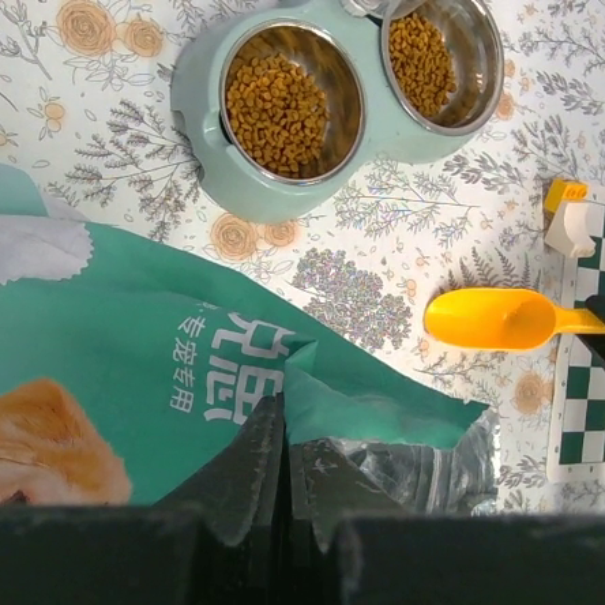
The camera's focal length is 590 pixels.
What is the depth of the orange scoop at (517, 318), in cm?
55.2
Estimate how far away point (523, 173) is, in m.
0.61
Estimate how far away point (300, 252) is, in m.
0.50
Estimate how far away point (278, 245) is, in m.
0.49
